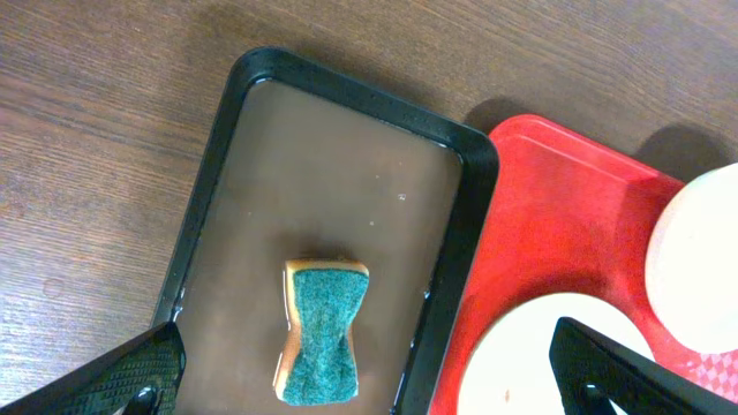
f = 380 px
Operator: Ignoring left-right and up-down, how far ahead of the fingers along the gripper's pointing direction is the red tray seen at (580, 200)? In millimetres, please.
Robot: 235 mm
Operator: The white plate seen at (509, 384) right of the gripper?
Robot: yes
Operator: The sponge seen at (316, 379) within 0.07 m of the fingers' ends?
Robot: no
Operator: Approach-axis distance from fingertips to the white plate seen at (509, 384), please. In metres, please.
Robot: 0.149 m
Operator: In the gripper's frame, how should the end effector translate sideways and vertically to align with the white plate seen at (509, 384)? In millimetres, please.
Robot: 119 mm to the right, 203 mm down
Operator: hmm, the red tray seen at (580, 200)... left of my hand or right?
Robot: right
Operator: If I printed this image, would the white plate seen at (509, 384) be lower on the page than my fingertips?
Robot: yes
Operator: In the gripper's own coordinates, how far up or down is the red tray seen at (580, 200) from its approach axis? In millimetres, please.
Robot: 69 mm down
